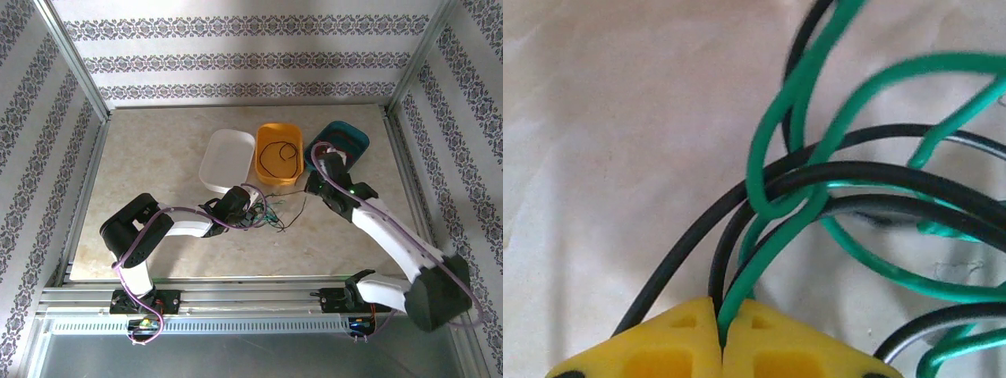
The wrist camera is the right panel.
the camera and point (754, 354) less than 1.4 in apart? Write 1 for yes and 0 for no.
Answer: 0
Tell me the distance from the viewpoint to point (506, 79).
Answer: 4.2 in
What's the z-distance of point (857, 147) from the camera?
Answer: 4.5 in
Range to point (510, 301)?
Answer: 3.8 in
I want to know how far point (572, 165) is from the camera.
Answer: 4.1 in
